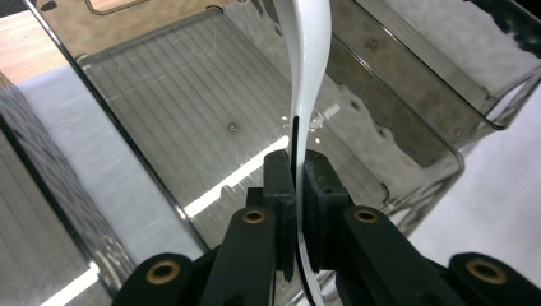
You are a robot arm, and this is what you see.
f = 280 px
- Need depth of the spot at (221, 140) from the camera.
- Approx. 8.9 in
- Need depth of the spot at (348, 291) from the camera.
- Approx. 2.6 in
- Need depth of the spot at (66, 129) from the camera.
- Approx. 8.1 in
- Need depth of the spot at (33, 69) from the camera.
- Approx. 8.7 in
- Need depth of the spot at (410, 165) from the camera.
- Approx. 8.0 in
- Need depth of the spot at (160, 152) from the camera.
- Approx. 8.3 in
